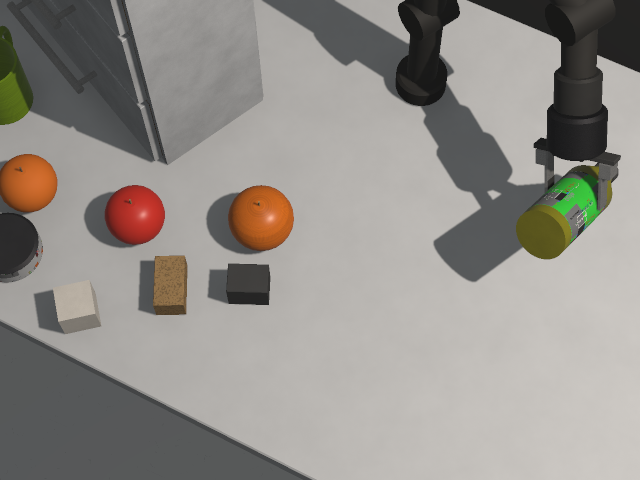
[request] what depth is the block @ (77, 307) at
A rough figure will do.
[reply] About 164 cm from the camera.
[request] Please estimate how far pixel (36, 257) lies from the box @ (170, 285). A rough figure will do.
[reply] Around 18 cm, point to point.
[request] Could you check if the bottle @ (562, 213) is closer to the camera than 300 cm?
[reply] yes
[request] What's the camera depth reading for the box @ (170, 285)? A rough figure will do.
[reply] Somewhere near 167 cm.
[request] What depth does the camera see pixel (36, 257) at? A rough figure will do.
[reply] It's roughly 170 cm from the lens.
